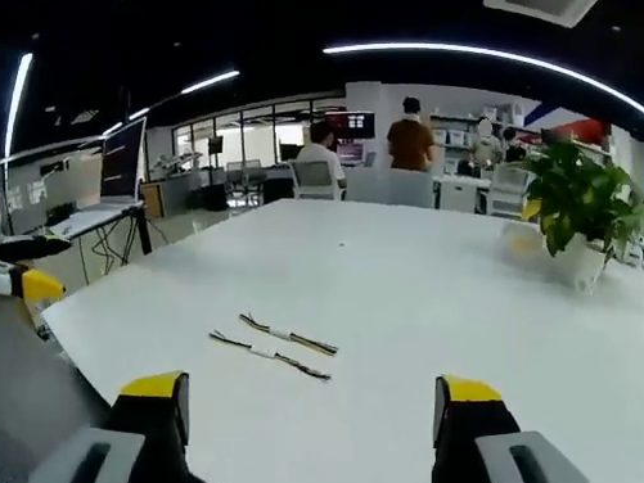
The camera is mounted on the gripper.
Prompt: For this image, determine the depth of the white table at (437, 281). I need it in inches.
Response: 19 in

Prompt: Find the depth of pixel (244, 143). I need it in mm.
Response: 6066 mm

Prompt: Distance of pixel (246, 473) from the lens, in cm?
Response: 16 cm

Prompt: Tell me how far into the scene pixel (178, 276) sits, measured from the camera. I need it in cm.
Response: 53 cm

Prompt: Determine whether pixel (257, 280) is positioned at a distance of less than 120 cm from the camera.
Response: yes

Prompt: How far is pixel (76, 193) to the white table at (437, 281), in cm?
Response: 668 cm

